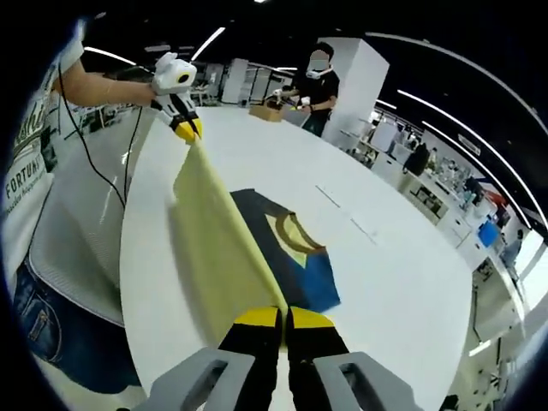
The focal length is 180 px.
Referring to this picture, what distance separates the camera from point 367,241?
1.452 ft

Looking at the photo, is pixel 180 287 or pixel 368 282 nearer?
pixel 180 287

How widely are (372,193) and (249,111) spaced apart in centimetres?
128.4

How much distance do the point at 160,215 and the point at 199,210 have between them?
0.178 m

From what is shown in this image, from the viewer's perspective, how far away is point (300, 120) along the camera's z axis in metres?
1.442

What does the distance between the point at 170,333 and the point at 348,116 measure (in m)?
3.184

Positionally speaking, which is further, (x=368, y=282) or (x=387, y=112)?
(x=387, y=112)

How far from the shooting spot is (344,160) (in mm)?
939

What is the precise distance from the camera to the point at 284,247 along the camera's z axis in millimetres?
342

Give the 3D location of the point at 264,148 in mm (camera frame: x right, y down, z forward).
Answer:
(-74, -317, 745)

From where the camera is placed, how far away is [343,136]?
8.640ft

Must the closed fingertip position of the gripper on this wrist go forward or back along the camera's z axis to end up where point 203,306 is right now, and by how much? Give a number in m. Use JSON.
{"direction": "forward", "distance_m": 0.090}

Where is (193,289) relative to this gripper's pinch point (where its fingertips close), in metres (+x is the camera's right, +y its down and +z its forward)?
(-0.140, 0.046, 0.104)

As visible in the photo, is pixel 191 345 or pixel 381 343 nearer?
pixel 191 345

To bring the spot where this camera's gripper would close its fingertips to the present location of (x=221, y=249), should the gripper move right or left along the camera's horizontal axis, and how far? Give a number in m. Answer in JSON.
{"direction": "left", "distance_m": 0.072}

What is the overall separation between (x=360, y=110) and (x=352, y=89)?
0.464 metres

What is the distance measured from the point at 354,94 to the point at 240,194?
2971 mm

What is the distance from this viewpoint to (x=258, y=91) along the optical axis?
4.821 m

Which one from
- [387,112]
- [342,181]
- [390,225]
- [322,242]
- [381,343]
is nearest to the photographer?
[381,343]

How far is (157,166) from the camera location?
457 millimetres

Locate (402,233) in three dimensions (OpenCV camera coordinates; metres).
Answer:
(0.418, 0.042, 0.528)

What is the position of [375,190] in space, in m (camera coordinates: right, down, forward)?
(0.428, -0.140, 0.738)

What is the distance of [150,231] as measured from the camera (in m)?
0.283

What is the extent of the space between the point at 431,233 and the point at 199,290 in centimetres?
89.2

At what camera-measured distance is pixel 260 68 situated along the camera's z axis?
423.7 cm

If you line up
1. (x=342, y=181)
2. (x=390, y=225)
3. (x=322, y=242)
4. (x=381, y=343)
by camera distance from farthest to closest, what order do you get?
1. (x=342, y=181)
2. (x=390, y=225)
3. (x=322, y=242)
4. (x=381, y=343)

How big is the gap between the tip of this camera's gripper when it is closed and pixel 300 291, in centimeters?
15.7
